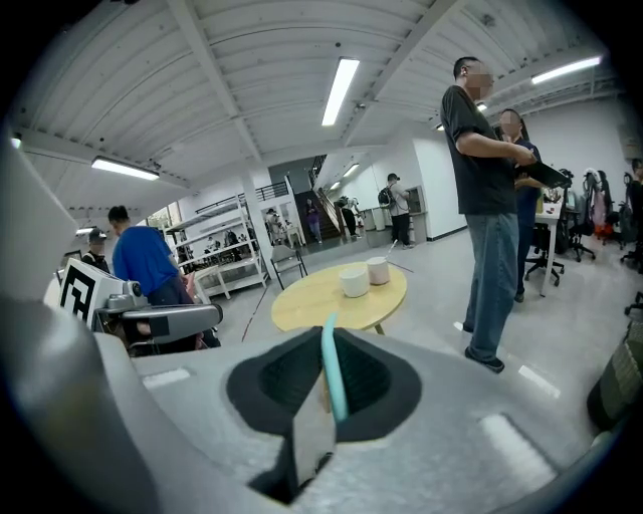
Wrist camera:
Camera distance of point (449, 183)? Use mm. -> I'd estimate 3093 millimetres.
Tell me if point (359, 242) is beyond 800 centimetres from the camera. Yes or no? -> no
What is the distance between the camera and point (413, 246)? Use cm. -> It's roughly 321.6 centimetres from the lens.
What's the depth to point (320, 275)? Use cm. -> I'd estimate 90.9 centimetres.
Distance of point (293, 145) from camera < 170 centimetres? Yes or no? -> no
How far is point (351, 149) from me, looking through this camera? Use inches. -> I'd estimate 142.5 inches.
